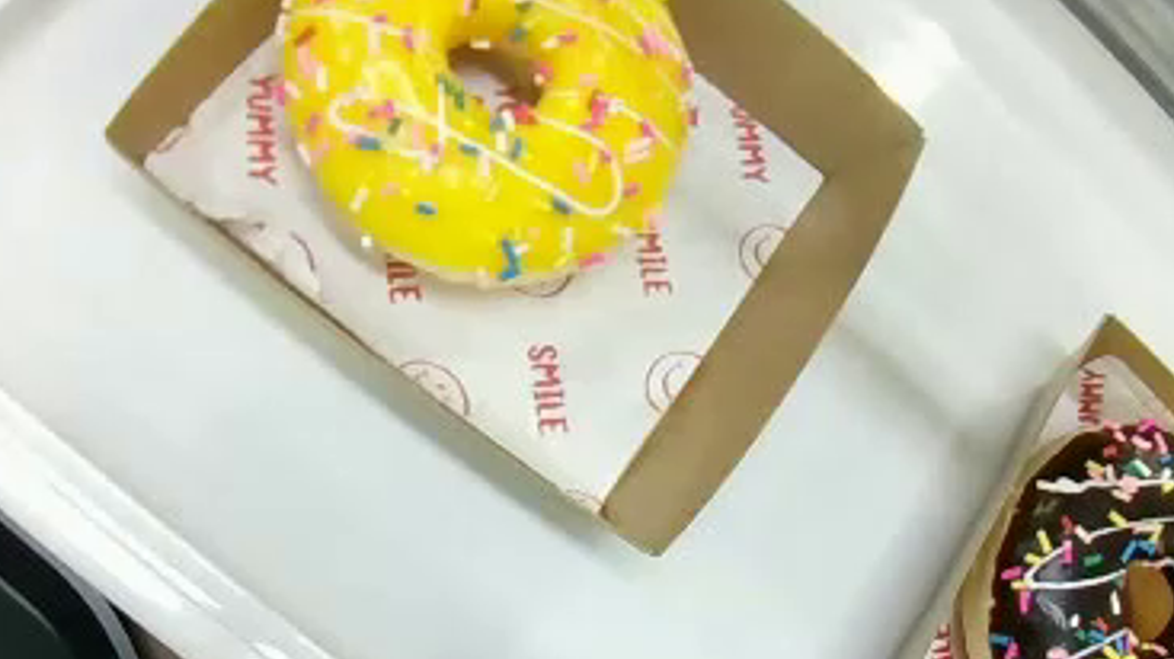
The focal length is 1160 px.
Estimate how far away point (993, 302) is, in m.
0.30
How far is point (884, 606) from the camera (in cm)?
27.4
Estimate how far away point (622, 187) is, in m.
0.24
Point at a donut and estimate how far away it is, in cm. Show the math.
Location: (513, 190)
Edges: (285, 70), (687, 104)
Size in the image = √((687 − 285)² + (104 − 70)²) = 403 px
True size ≈ 8.8 cm
Distance = focal length × true size ÷ size in the image = 1160 × 8.8 ÷ 403 = 25.3 cm
